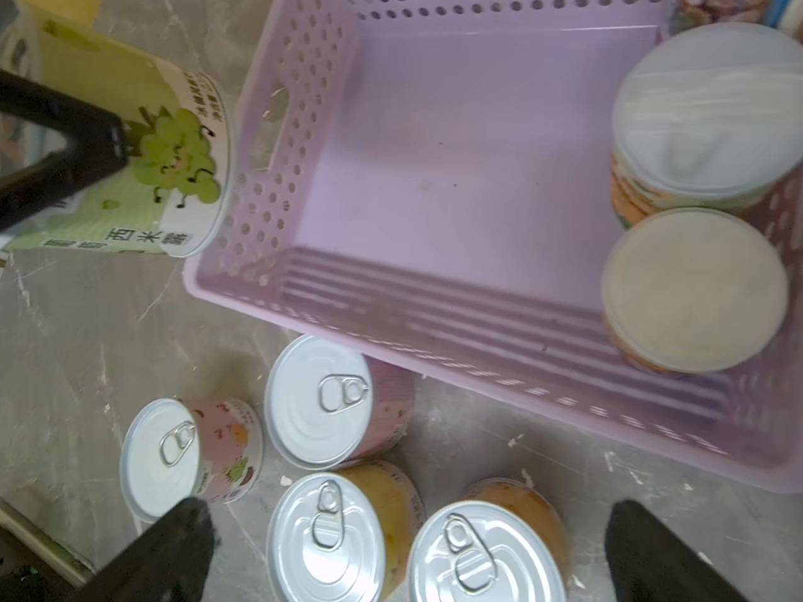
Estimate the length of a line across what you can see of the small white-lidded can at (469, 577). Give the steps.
Actual span: about 7.3 cm
Opposite edges: (408, 577), (561, 577)
Apparent span = 561 - 408 = 153 px
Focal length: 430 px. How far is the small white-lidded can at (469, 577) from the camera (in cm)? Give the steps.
Depth = focal length * actual span / apparent span = 430 * 7.3 / 153 = 20.5 cm
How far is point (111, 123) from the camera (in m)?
0.13
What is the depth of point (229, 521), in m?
0.33
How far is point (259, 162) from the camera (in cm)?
31.9
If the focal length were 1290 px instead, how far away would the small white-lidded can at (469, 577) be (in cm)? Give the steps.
Depth = focal length * actual span / apparent span = 1290 * 7.3 / 153 = 61.5 cm
